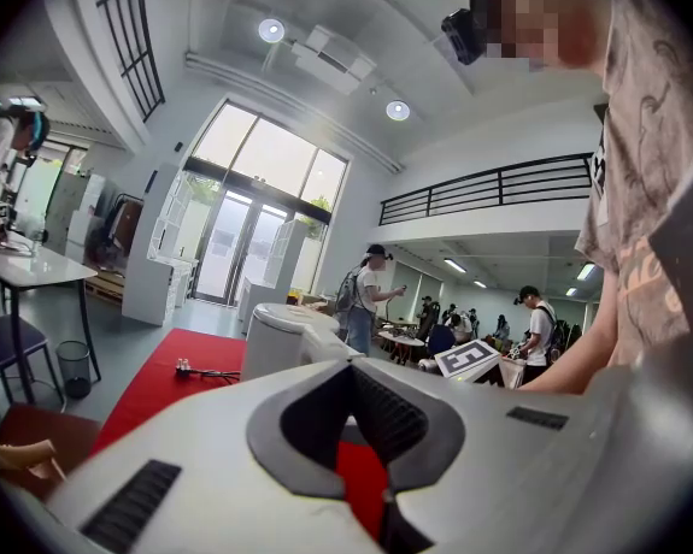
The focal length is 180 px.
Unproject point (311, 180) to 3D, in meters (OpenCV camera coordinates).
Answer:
(-0.805, -2.267, 3.869)

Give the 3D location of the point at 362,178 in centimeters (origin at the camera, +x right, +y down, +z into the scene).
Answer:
(42.0, -255.8, 436.1)

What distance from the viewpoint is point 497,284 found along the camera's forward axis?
502.9cm

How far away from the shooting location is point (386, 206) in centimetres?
469.4

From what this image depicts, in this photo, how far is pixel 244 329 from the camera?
7.648 feet

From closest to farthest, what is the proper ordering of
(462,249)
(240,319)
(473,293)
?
(240,319) → (462,249) → (473,293)

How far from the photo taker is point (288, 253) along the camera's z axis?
2.733 meters

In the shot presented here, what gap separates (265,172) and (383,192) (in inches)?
123.13

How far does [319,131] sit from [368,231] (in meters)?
2.729

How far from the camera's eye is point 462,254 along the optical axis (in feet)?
12.399

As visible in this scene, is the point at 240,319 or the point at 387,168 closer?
the point at 240,319

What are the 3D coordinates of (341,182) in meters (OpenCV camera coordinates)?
(-0.110, -2.367, 4.209)

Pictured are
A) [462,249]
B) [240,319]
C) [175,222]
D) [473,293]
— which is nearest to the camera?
[175,222]

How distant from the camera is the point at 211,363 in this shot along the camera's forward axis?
382 mm

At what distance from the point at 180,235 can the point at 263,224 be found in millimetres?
1657

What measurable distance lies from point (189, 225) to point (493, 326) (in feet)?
27.825

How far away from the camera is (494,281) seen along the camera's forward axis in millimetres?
4931

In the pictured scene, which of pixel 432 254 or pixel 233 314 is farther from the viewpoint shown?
pixel 432 254

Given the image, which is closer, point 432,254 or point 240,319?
point 240,319

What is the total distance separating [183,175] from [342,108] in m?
3.819

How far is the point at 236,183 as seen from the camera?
9.981 feet

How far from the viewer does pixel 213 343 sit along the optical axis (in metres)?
0.489

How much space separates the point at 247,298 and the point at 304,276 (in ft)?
5.366
